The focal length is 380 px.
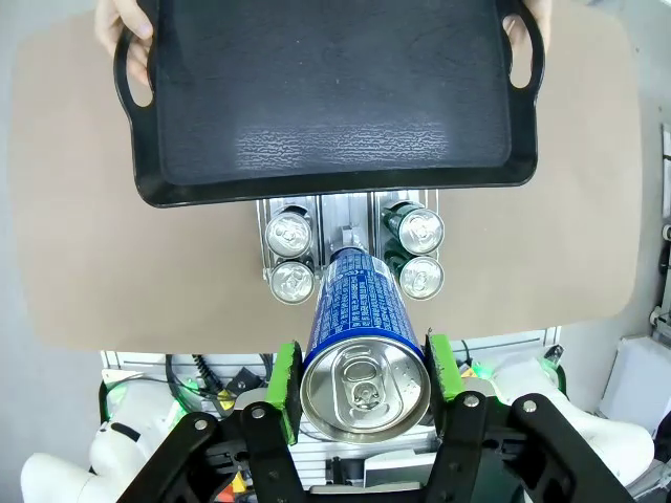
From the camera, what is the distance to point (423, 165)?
1.153ft

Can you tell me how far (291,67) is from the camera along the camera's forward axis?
0.325m

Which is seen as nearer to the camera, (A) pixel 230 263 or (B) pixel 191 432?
(B) pixel 191 432

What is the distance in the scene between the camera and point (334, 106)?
0.336 m

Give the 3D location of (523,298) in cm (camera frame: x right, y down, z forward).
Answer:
(32.0, 7.1, 58.6)

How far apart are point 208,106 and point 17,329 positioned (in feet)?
6.665

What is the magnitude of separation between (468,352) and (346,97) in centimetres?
62.0

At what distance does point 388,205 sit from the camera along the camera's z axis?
0.535 meters

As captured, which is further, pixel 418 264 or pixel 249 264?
pixel 249 264

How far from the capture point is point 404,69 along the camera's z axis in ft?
1.073

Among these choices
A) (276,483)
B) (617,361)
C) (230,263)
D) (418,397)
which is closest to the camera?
(276,483)

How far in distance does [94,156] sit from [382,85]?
0.460 metres

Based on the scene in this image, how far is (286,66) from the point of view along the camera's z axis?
324mm

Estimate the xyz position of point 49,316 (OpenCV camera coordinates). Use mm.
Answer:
(-530, 113, 559)

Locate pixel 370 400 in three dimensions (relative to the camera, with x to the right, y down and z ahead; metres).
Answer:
(0.014, 0.055, 0.137)

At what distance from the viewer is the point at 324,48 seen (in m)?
0.321

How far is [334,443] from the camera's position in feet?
2.624

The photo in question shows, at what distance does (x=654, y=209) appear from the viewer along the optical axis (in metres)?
1.516

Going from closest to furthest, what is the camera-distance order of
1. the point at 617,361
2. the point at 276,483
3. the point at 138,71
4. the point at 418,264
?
the point at 276,483
the point at 138,71
the point at 418,264
the point at 617,361

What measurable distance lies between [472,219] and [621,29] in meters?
0.524

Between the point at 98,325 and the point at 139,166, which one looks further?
the point at 98,325

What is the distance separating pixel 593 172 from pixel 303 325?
1.847 feet

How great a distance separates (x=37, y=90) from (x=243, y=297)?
0.530 meters
